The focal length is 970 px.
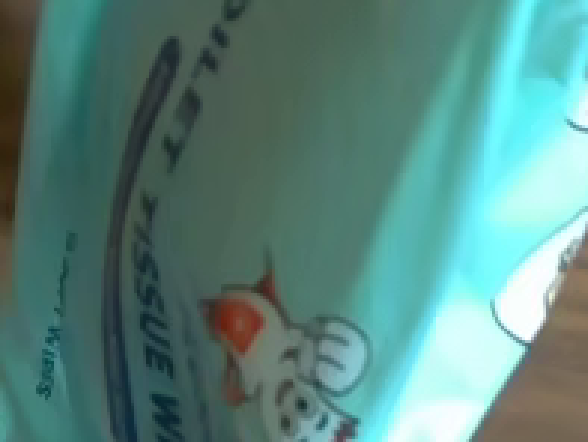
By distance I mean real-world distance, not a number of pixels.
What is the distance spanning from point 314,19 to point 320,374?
1.08 inches

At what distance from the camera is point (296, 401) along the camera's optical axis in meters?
0.07

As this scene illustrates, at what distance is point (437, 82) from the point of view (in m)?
0.07

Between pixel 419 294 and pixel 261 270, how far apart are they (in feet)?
0.05

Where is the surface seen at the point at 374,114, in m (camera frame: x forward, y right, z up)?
(0.069, 0.006, 0.007)

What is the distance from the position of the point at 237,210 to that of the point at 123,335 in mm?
29

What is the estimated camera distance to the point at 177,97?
0.305 ft

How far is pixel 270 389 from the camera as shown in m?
0.07

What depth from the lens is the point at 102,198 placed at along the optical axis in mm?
108

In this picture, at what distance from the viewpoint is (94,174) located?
0.11 m

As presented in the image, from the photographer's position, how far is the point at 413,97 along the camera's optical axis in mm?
66

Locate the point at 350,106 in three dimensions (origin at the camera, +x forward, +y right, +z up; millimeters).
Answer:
(71, 4, 8)

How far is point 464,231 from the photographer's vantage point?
0.07 meters

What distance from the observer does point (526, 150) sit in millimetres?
64

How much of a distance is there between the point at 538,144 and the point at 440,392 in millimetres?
19

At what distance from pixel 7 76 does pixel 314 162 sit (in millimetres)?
108

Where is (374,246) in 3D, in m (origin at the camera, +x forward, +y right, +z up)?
(0.068, 0.006, -0.002)
